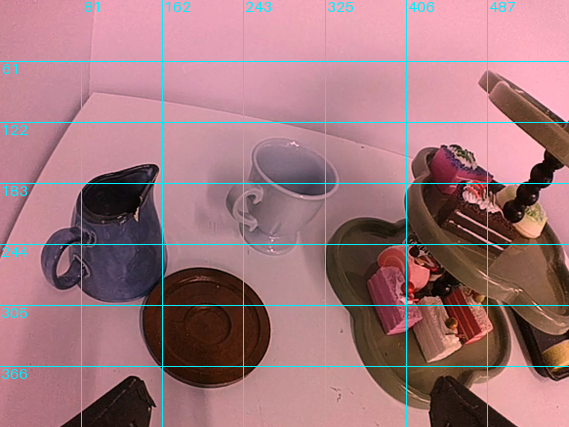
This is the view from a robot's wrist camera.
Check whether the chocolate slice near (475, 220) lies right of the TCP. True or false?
True.
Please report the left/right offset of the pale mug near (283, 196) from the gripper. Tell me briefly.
Something like 0.8 centimeters to the left.
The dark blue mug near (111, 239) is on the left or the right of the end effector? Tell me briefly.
My answer: left.
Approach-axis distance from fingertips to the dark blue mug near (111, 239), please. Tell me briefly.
Looks like 13.1 centimeters.
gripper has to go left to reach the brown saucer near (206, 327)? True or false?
True.
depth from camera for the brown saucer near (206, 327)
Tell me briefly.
Roughly 26.6 centimeters from the viewpoint.
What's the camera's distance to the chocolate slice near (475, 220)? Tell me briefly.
Maybe 24.8 centimeters.
